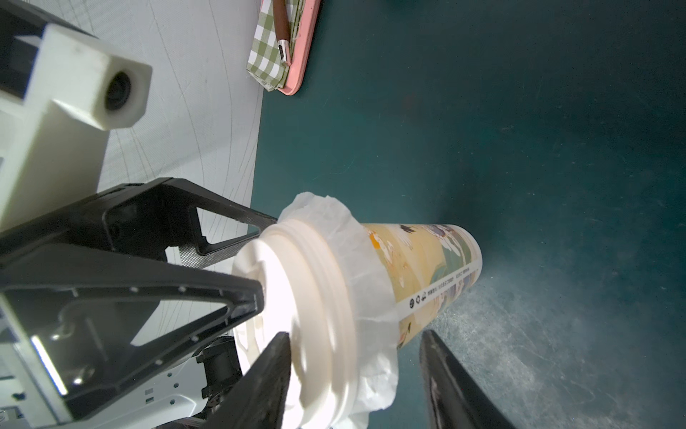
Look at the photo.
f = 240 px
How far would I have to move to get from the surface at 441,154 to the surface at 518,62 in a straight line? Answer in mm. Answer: 89 millimetres
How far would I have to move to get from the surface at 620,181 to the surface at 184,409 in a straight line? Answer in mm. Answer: 517 millimetres
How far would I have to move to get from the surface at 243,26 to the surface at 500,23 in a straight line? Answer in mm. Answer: 512 millimetres
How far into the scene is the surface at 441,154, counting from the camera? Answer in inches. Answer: 9.7 inches
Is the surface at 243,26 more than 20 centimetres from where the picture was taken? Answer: yes
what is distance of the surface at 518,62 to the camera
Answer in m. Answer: 0.199 metres
